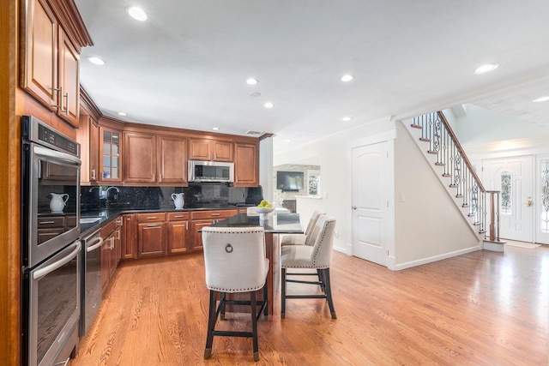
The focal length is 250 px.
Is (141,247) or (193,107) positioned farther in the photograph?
(141,247)

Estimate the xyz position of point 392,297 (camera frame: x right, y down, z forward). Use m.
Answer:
(1.35, 1.30, 2.85)

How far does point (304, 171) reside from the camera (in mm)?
8859

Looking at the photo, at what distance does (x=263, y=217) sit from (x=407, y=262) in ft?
8.47

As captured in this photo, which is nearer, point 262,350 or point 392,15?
point 392,15

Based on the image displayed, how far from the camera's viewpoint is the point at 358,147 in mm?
4484

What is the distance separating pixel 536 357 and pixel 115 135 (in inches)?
220

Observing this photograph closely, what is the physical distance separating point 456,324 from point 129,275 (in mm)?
3898

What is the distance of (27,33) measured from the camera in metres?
1.12

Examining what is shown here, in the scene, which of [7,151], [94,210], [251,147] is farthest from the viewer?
[251,147]

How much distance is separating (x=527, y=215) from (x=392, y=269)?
426cm

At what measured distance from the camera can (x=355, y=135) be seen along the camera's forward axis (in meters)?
4.60

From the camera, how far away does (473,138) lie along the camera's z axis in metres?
6.39

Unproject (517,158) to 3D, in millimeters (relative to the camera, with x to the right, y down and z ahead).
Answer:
(5557, -568, 5707)

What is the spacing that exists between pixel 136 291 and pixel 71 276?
59.7 inches

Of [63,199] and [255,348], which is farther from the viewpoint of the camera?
[255,348]

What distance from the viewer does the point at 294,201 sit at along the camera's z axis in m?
8.77

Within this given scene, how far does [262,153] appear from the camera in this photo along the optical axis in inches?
211

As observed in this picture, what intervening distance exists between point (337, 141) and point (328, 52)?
310cm

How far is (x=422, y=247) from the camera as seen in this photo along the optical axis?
4.11 metres

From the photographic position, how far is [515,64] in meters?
2.24

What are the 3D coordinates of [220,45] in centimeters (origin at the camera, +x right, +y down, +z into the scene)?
(-43, -108, 195)

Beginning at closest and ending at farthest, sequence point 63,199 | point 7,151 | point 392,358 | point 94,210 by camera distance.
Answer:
point 7,151 → point 63,199 → point 392,358 → point 94,210
